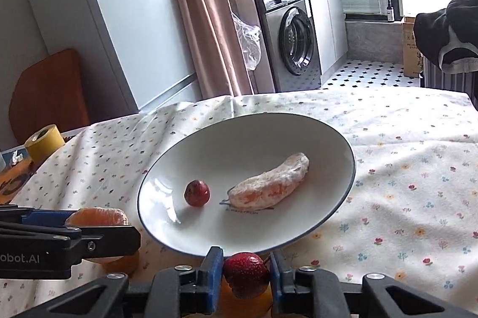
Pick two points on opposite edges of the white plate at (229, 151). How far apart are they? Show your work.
True size ~ 20.0 cm
Edges: (138, 211), (353, 159)
Size in pixels = sqrt((353 - 138)**2 + (211 - 159)**2) = 221 px
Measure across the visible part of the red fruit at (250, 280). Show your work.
True size ~ 2.0 cm
Edges: (236, 253), (258, 295)
Size in pixels = sqrt((258 - 236)**2 + (295 - 253)**2) = 47 px
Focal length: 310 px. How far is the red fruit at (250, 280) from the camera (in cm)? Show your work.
Depth = focal length * true size / size in pixels = 310 * 2.0 / 47 = 13.2 cm
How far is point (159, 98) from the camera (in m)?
1.12
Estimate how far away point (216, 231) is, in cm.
28.3
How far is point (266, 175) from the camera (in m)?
0.30
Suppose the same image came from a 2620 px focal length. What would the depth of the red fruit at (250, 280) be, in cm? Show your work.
Depth = focal length * true size / size in pixels = 2620 * 2.0 / 47 = 111.5 cm
